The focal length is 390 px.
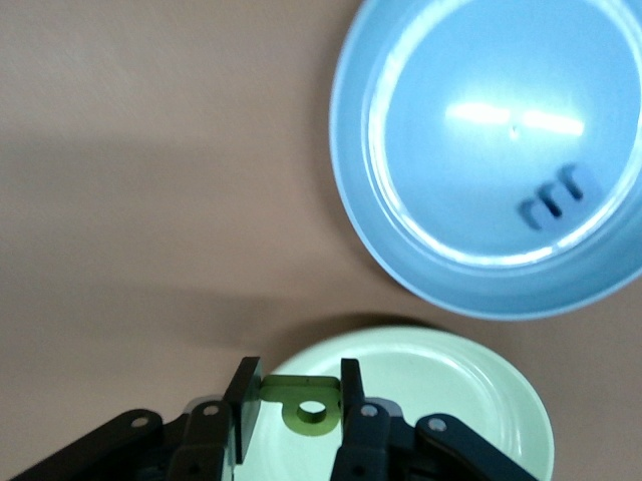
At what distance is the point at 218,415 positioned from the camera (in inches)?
4.48

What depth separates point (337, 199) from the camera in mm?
217

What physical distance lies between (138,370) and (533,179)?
0.844 feet

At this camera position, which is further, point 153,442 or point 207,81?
point 207,81

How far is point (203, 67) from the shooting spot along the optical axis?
196 millimetres

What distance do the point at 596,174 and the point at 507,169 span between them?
49 mm

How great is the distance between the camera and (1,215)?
21.3 cm

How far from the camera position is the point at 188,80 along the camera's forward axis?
0.198 meters

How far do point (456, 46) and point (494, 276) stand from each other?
124 mm

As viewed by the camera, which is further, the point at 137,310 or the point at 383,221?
the point at 137,310

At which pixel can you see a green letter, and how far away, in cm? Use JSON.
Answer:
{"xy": [302, 403], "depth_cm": 16.4}

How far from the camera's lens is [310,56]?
19.7 cm

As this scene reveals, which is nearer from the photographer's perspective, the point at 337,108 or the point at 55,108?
the point at 337,108

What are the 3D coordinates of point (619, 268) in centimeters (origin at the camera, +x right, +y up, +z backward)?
(16.0, -1.3, -20.9)

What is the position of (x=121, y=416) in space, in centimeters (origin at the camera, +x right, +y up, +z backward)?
(-5.8, -5.0, -11.1)

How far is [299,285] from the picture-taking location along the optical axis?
22.9cm

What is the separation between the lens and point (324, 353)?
0.219 m

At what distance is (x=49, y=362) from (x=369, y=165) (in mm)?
227
